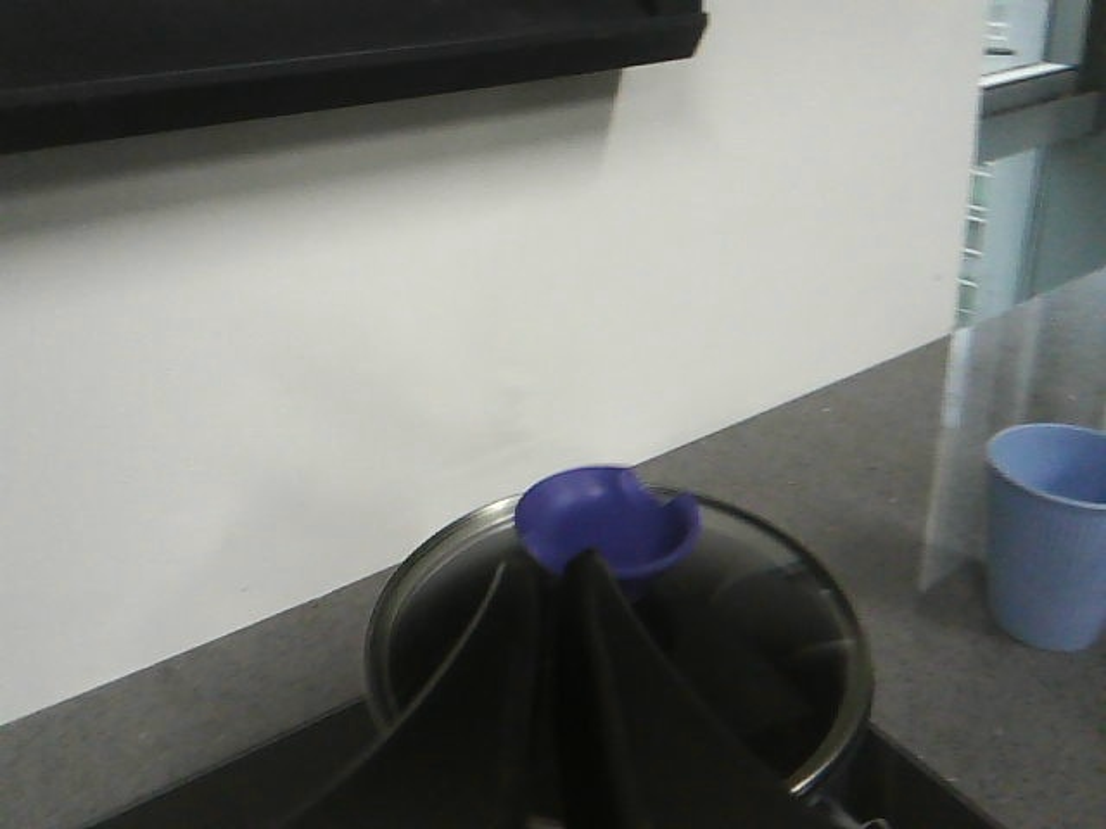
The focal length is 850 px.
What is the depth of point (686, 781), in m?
0.068
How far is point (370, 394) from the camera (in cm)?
51.1
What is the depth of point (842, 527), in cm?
57.0
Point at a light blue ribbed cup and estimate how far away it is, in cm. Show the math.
Location: (1046, 505)
Opposite edges: (1046, 423), (1046, 648)
Apparent span = 648 - 423 = 225 px
Real span: about 12.0 cm
Depth = focal length * real span / apparent span = 850 * 12.0 / 225 = 45.3 cm
